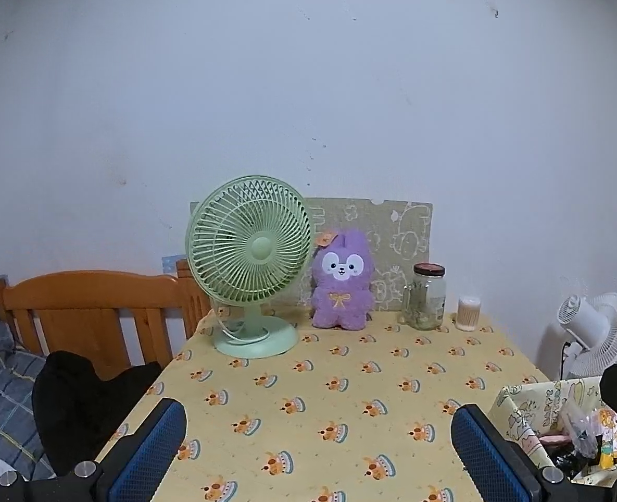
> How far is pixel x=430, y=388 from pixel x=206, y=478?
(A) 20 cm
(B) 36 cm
B
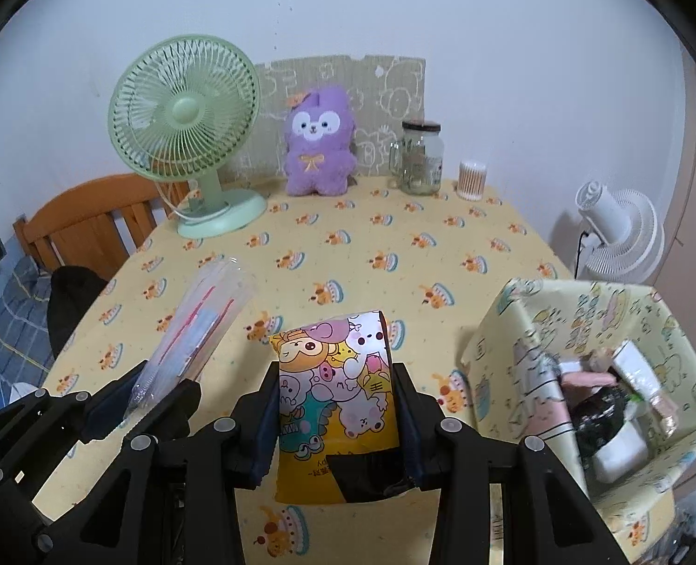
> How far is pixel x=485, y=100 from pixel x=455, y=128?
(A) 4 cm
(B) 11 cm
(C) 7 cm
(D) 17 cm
B
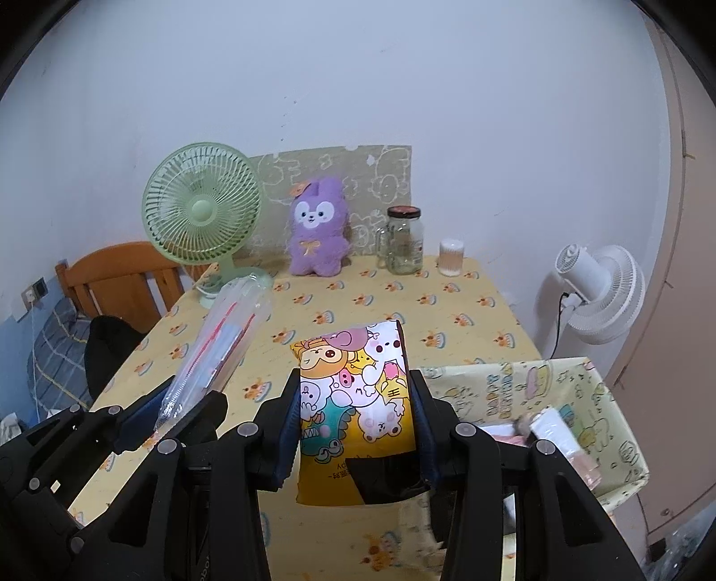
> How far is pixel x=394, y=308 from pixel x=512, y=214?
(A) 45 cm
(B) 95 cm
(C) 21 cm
A
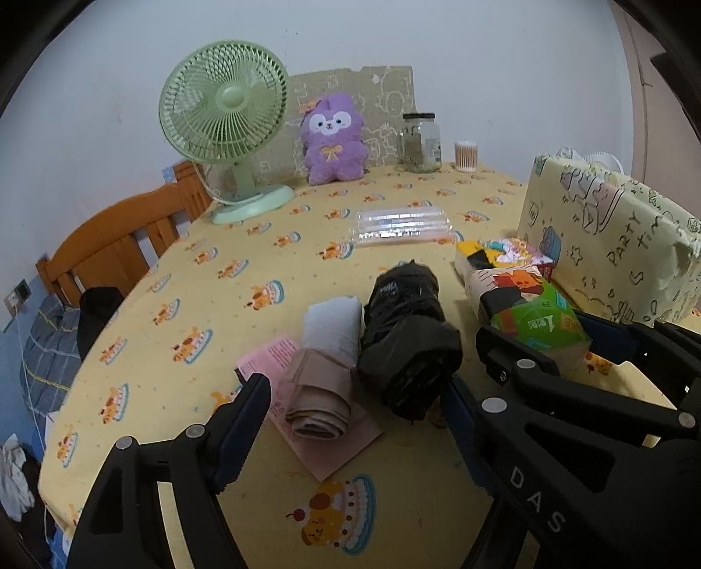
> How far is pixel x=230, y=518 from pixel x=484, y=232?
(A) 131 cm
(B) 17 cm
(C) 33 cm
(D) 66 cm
C
